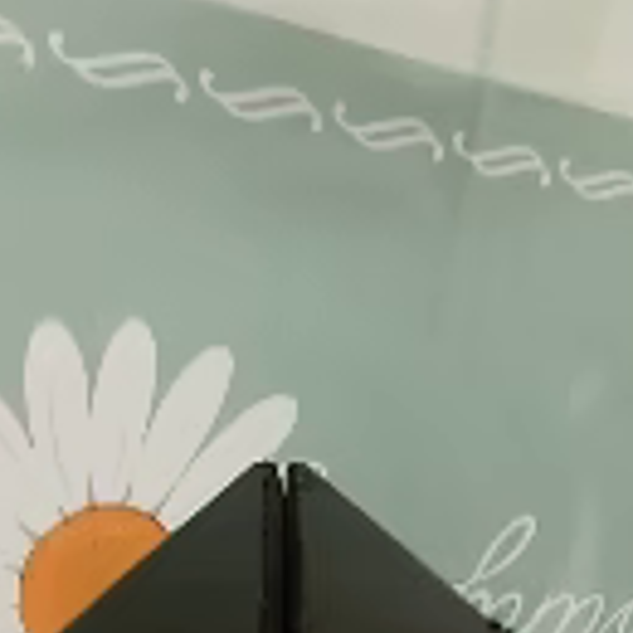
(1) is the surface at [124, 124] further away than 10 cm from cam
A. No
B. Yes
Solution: B. Yes
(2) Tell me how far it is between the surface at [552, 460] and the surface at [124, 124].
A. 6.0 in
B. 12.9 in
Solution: A. 6.0 in
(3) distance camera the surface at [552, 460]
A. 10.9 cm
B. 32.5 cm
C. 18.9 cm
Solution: B. 32.5 cm
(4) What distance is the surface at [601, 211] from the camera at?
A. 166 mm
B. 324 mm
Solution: B. 324 mm
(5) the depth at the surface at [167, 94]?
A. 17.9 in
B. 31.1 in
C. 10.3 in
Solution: C. 10.3 in
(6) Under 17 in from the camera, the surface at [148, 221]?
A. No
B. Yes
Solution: B. Yes
